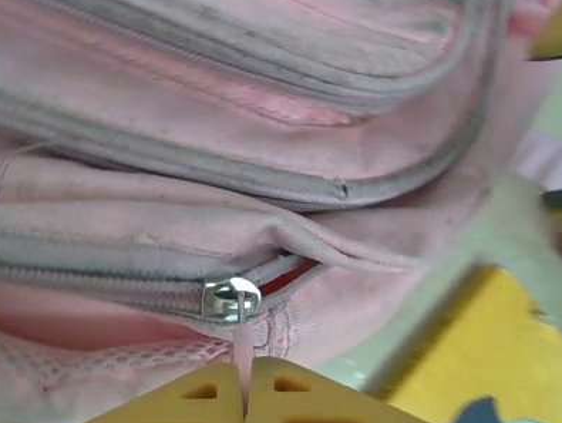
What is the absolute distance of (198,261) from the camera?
133mm

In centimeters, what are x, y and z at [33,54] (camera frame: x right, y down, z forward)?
(-6.2, -3.9, 13.2)

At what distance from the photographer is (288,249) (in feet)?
0.48

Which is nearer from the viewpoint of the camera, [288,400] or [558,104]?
[288,400]

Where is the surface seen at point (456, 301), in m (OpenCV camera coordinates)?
(0.082, 0.042, 0.269)

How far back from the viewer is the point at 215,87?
153 mm

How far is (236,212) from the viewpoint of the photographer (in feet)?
0.45

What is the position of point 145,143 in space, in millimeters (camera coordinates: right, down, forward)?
(-35, -17, 139)

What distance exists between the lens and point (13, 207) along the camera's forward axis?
12.2 cm

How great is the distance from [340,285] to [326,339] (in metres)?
0.02

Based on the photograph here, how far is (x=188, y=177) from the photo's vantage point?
14.4cm

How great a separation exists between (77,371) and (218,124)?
0.241 ft

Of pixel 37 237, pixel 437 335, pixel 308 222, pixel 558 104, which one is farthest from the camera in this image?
pixel 558 104

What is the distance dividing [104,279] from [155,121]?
43mm

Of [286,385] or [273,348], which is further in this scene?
[273,348]

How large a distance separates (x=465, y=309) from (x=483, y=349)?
19 mm

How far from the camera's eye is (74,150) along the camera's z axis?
0.13 meters

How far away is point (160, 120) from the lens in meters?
0.14

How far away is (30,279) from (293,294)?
6.5 cm

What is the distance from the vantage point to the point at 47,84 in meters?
0.13

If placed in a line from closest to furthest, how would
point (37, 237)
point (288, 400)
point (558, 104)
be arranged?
1. point (288, 400)
2. point (37, 237)
3. point (558, 104)

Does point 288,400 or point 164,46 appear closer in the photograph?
point 288,400

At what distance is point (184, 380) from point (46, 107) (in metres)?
0.08
